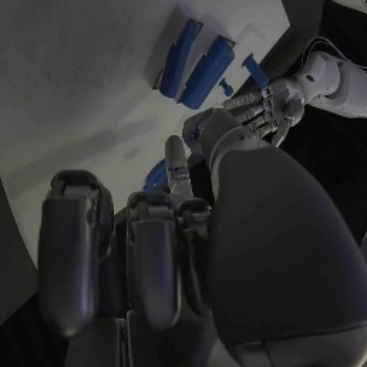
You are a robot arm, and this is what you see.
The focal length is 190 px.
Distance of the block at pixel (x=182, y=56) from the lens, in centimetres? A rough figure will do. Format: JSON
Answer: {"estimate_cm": 14}
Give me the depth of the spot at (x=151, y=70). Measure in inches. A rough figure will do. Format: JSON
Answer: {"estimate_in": 6}
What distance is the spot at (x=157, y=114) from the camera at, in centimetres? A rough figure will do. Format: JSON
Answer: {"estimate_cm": 23}
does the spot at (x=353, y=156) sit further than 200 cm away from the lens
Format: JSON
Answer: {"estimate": false}
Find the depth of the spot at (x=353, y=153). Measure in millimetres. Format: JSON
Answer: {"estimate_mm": 938}
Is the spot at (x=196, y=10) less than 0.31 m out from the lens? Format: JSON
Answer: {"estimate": true}
